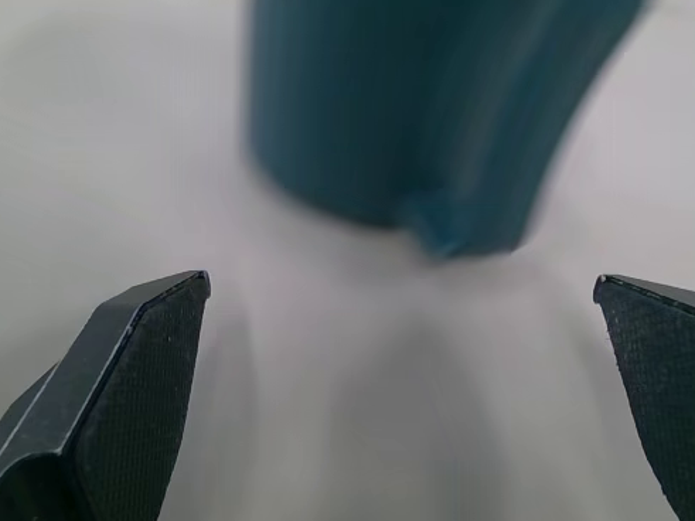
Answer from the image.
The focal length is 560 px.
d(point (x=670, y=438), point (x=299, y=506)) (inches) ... 2.2
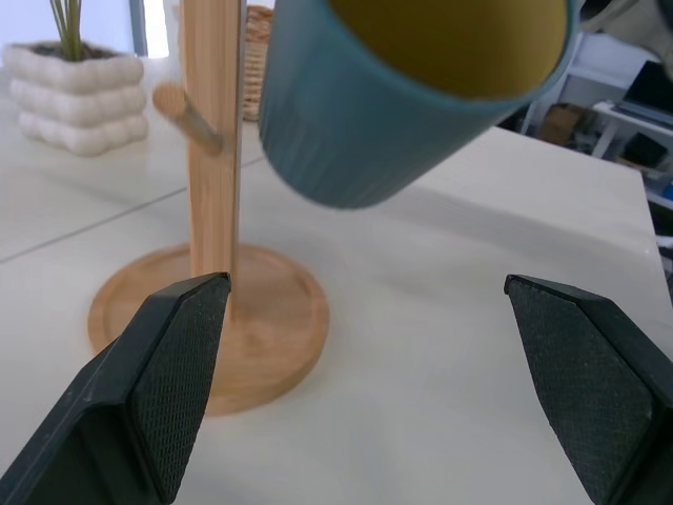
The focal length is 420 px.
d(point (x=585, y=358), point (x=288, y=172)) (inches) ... 4.3
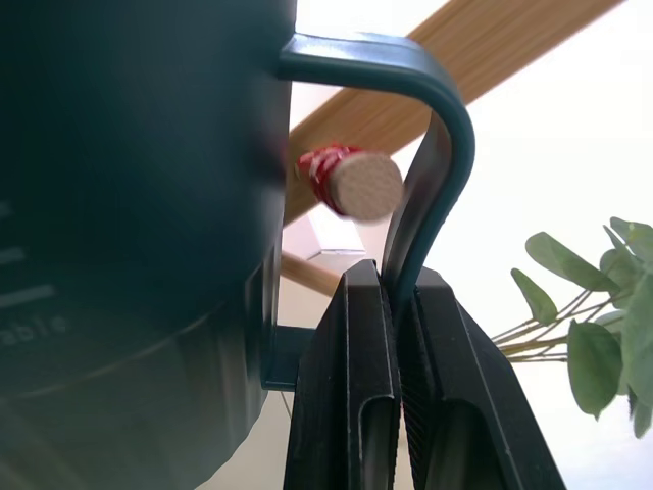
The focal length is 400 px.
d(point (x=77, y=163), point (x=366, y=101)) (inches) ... 3.3
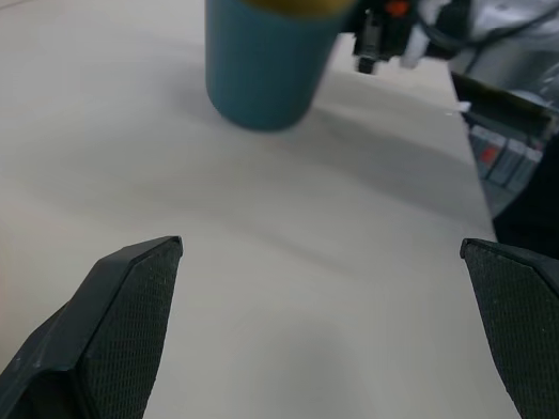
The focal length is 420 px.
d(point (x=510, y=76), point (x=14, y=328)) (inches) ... 13.1
